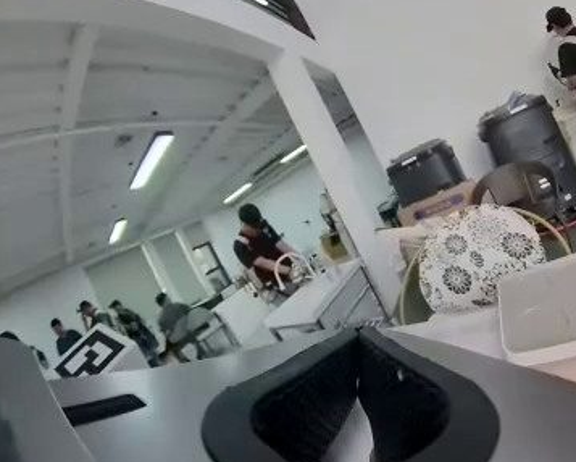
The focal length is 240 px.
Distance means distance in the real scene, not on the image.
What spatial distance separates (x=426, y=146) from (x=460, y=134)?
0.689 metres

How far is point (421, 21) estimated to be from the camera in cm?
166.8

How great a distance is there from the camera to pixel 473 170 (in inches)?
72.16

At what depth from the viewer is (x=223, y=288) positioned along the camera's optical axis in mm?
5590

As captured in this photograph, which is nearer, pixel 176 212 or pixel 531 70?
pixel 531 70

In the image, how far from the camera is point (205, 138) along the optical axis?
3283 millimetres

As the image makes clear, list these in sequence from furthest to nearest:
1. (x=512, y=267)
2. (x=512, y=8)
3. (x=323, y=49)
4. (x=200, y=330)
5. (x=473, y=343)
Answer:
(x=200, y=330), (x=323, y=49), (x=512, y=8), (x=512, y=267), (x=473, y=343)

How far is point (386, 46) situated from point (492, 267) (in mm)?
2519

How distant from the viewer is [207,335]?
379.2cm

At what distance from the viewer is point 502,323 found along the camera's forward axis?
0.269 metres

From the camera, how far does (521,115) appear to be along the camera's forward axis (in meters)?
0.994

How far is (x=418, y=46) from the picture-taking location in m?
1.778

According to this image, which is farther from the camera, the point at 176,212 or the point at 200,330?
the point at 176,212

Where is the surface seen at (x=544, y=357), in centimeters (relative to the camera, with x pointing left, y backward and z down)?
(-30.7, -18.1, 17.5)

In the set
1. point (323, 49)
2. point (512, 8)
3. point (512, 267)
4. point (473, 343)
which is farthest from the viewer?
point (323, 49)

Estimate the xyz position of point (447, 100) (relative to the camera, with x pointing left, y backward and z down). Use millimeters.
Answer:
(-1461, -1791, -1255)

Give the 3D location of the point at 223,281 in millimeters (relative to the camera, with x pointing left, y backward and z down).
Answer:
(1471, -5630, 1140)

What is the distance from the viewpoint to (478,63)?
149.4 cm

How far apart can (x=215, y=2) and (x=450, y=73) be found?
82.38 inches

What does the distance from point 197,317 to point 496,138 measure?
14.202 ft

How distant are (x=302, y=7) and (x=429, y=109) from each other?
207.2cm

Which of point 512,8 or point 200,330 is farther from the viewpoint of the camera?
point 200,330

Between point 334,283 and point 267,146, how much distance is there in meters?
3.737
